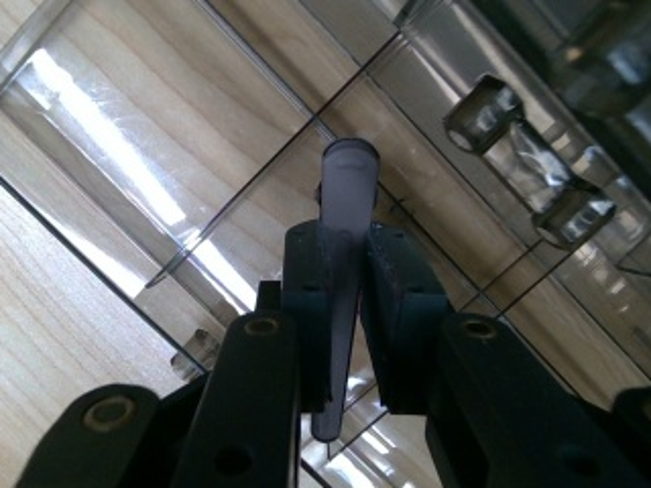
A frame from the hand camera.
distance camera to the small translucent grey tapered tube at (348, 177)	3.4 inches.
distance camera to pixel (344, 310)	3.8 inches.
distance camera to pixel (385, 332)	3.1 inches.
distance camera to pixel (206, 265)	5.3 inches.
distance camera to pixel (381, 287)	3.2 inches.
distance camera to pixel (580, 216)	3.2 inches.
